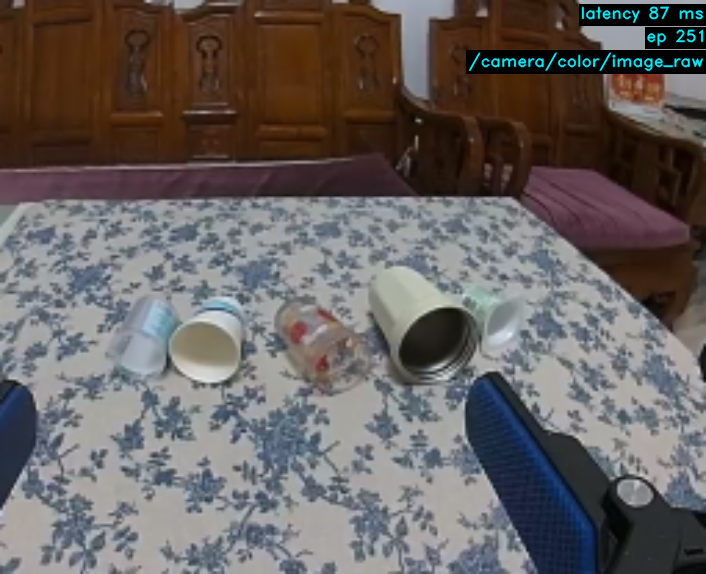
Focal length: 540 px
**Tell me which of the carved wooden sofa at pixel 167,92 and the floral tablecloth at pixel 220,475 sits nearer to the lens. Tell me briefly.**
Looks like the floral tablecloth.

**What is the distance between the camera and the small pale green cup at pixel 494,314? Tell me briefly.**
It's roughly 60.6 centimeters from the lens.

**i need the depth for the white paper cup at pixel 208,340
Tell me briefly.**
About 50.5 centimeters from the camera.

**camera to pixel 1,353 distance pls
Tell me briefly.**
49.8 centimeters or so.

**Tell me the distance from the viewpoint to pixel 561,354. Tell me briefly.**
Roughly 61.7 centimeters from the viewpoint.

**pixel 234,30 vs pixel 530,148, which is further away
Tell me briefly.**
Farther: pixel 234,30

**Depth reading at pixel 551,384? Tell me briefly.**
Roughly 56.7 centimeters from the viewpoint.

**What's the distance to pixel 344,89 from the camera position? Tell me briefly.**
Roughly 156.6 centimeters.

